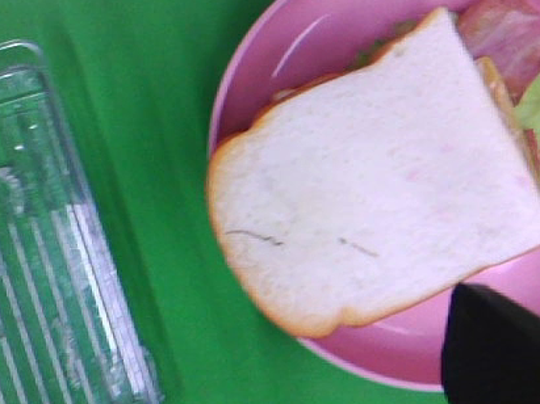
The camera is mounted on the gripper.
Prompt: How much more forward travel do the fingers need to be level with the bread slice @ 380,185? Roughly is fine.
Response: 6 inches

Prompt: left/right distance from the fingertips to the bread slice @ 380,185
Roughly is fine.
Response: 3 inches to the right

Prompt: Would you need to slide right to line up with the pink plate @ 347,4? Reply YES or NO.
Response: YES

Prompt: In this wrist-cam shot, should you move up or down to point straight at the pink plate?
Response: up

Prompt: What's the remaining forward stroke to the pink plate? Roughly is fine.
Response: 9 inches

